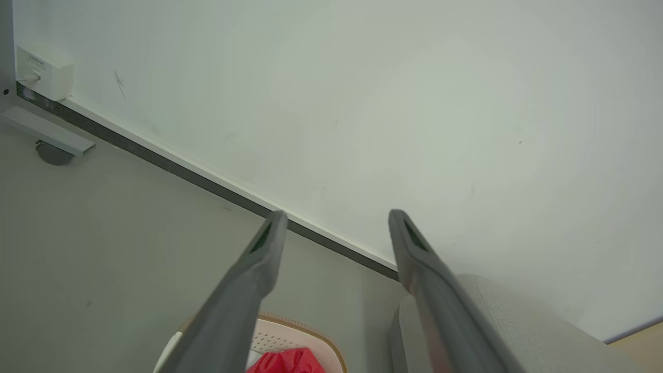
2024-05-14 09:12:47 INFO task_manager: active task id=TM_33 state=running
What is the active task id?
The active task id is TM_33.
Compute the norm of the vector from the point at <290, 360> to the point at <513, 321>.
427 mm
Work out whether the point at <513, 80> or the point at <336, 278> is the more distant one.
the point at <336, 278>
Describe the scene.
A two-fingered gripper points toward a grey floor beside a plain white wall. A light-coloured basket with something red inside sits at the bottom, and a grey rounded object stands at the lower right. A white box-like fitting is on the wall at the upper left.
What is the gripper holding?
The gripper isn't holding anything; its fingers are open and empty.
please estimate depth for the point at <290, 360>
430 mm
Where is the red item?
The red item is in the light-coloured basket on the floor.
